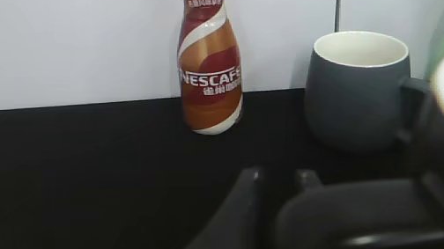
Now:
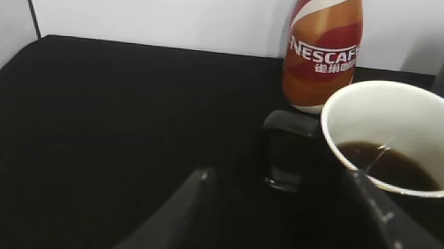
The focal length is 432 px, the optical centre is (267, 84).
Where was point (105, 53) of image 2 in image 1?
[15, 118]
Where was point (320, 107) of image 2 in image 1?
[217, 127]
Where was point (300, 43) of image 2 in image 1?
[187, 73]
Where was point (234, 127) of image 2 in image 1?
[140, 156]
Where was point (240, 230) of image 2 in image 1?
[144, 234]
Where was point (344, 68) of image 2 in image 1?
[229, 88]
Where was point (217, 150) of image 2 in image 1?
[123, 177]
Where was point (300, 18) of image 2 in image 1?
[183, 52]
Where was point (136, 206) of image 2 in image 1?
[46, 234]
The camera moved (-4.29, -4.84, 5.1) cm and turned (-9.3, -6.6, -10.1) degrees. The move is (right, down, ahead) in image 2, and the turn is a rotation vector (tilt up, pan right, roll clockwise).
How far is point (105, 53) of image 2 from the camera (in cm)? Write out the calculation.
In image 1: (15, 118)
Lens distortion: small
With the camera's turn undone = (15, 118) rotated by (9.3, 6.6, 10.1) degrees = (80, 10)
Parallax in y = 10 − 53 = -43 px
Pixels from centre = 10 − 84 = -74 px
Depth = (focal length × move down − pixels from centre × move ahead) / parallax = (432 × (-4.84) − (-74) × 5.1) / (-43) = (-2090.88 − (-377.4)) / (-43) = -1713.48 / (-43) = 39.8 cm
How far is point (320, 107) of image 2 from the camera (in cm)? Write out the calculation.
In image 1: (217, 127)
Lens distortion: small
With the camera's turn undone = (217, 127) rotated by (9.3, 6.6, 10.1) degrees = (266, 52)
Parallax in y = 52 − 107 = -55 px
Pixels from centre = 52 − 84 = -32 px
Depth = (focal length × move down − pixels from centre × move ahead) / parallax = (432 × (-4.84) − (-32) × 5.1) / (-55) = (-2090.88 − (-163.2)) / (-55) = -1927.68 / (-55) = 35.0 cm
